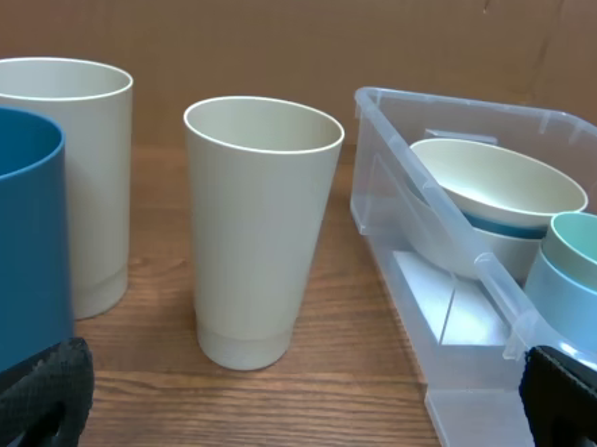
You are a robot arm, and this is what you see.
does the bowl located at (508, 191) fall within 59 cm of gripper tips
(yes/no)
yes

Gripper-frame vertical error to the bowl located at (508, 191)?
down 12.5 cm

